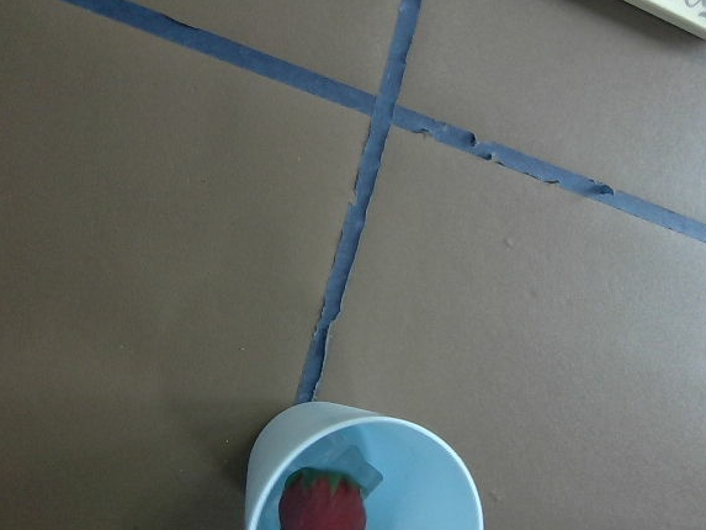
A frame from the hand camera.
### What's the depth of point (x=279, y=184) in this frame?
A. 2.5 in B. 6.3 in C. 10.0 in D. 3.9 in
C

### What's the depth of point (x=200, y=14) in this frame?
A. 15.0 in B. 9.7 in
B

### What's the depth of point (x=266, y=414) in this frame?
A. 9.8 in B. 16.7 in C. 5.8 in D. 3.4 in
A

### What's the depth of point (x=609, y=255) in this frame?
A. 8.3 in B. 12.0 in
B

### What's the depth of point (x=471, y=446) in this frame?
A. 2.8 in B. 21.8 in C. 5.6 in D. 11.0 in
D

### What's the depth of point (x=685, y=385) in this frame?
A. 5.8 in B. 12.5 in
B

